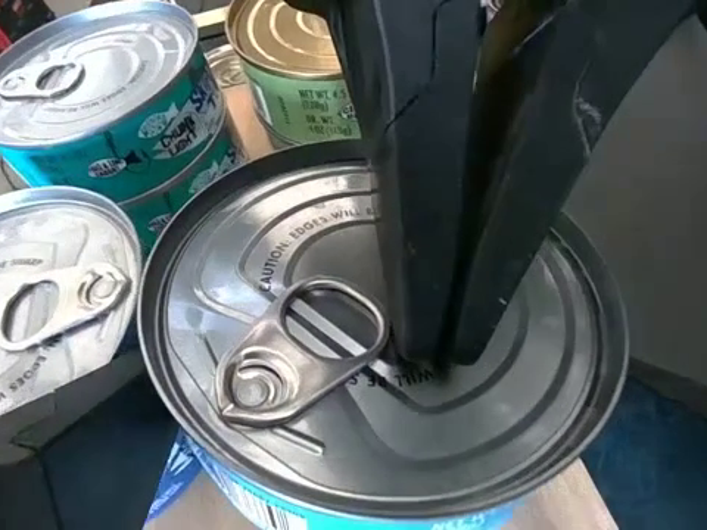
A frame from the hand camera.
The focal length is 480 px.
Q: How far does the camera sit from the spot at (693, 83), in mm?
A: 408 mm
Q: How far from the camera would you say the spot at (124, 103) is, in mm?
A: 153 mm
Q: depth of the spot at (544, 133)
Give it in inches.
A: 2.6 in
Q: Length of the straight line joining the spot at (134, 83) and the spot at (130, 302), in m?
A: 0.091 m
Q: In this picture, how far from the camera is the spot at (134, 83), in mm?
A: 159 mm
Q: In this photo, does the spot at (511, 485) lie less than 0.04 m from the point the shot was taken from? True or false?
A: False
